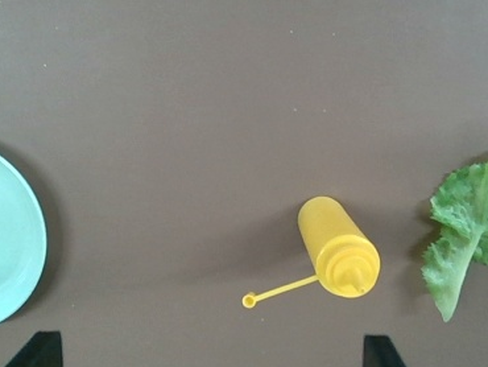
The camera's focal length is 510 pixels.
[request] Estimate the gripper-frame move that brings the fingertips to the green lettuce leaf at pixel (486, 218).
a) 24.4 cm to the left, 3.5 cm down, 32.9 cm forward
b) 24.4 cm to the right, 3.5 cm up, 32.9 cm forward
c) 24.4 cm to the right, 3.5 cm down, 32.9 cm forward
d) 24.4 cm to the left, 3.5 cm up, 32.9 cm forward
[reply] c) 24.4 cm to the right, 3.5 cm down, 32.9 cm forward
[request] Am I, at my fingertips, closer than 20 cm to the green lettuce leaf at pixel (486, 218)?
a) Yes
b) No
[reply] b) No
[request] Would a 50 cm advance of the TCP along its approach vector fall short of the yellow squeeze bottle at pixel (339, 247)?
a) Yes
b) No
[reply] b) No
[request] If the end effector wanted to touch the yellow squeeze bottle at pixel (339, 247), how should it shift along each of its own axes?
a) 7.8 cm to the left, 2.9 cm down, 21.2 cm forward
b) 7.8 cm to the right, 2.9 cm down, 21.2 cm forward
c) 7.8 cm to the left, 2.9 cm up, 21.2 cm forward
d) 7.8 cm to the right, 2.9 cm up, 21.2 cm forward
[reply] b) 7.8 cm to the right, 2.9 cm down, 21.2 cm forward
